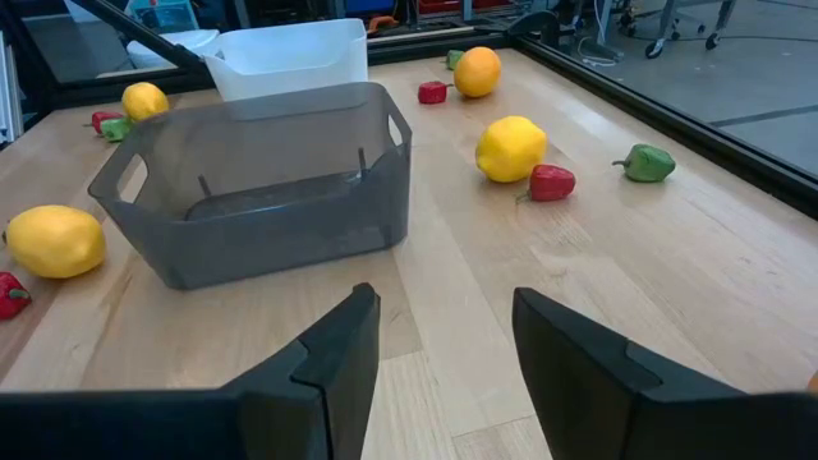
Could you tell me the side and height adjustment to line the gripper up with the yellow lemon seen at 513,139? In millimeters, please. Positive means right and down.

[71, -8]

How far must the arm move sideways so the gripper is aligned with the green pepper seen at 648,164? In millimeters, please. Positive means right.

185

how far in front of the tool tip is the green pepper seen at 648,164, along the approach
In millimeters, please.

242

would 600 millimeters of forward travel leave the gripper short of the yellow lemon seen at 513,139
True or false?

false

